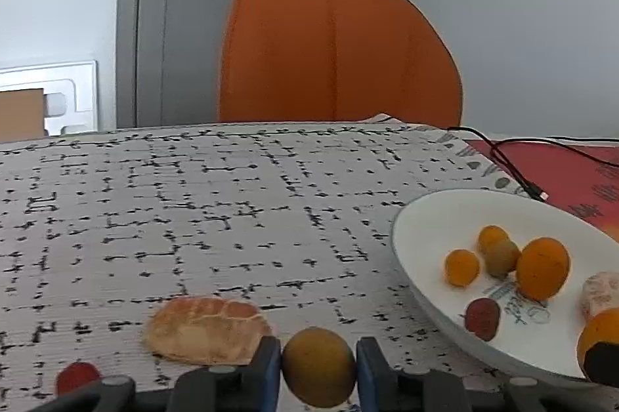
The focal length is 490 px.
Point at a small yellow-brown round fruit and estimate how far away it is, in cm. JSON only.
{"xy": [317, 358], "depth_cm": 13.1}
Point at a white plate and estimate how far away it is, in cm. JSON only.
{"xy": [535, 340], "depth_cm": 28.8}
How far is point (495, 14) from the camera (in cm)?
111.5
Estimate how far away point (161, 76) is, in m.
1.595
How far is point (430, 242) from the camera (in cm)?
33.9
